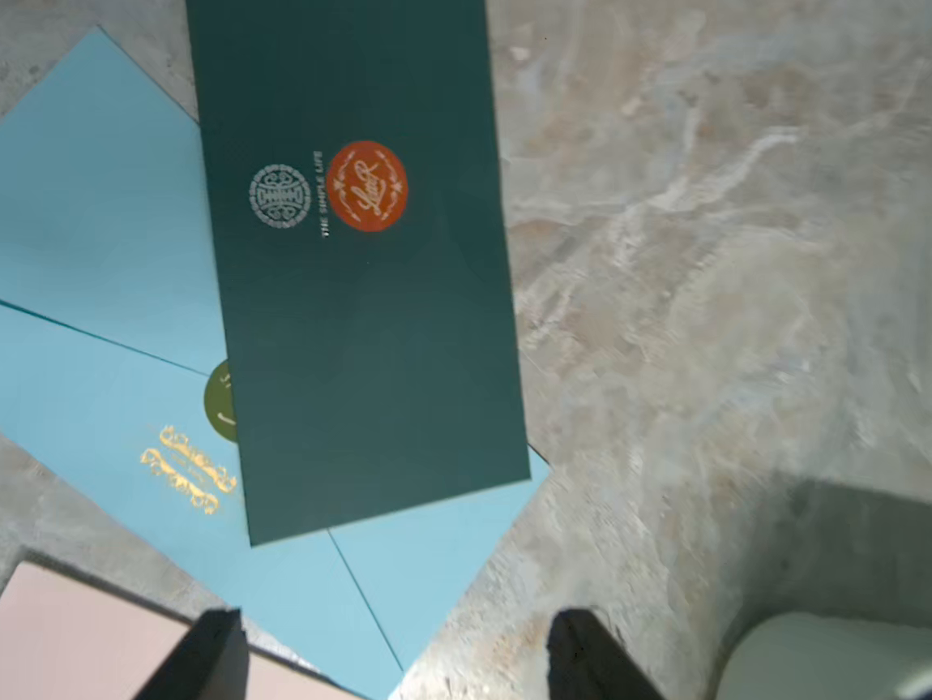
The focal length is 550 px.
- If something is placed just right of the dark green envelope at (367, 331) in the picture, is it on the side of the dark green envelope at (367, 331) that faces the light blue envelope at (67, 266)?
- no
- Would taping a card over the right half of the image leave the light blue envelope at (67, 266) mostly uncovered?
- yes
